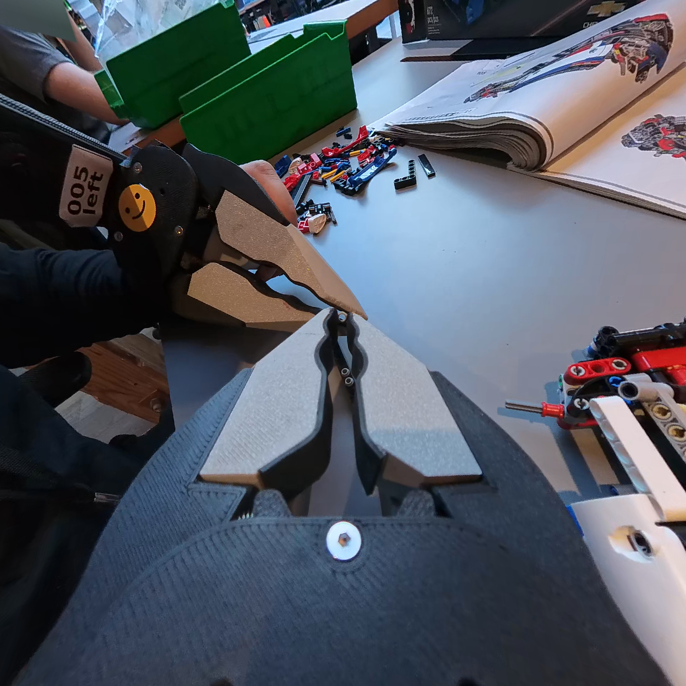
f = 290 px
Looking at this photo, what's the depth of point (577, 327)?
About 6.7 inches.
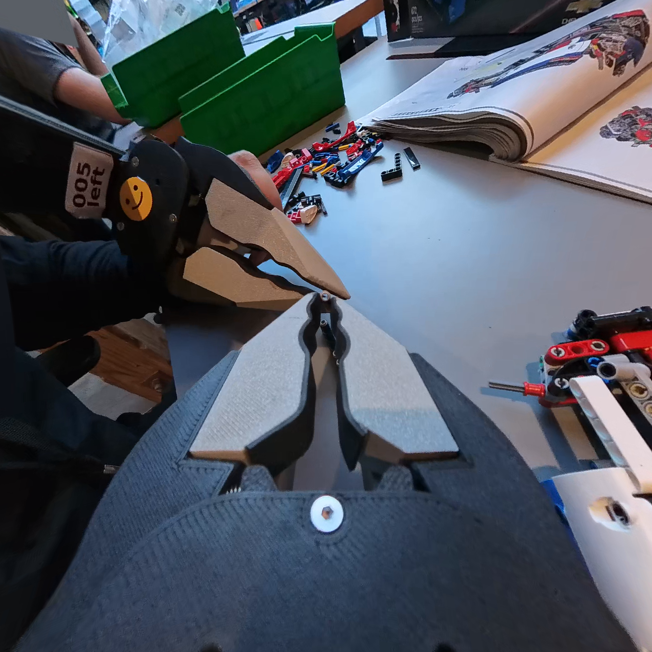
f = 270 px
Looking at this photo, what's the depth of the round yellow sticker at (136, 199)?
About 6.7 inches.
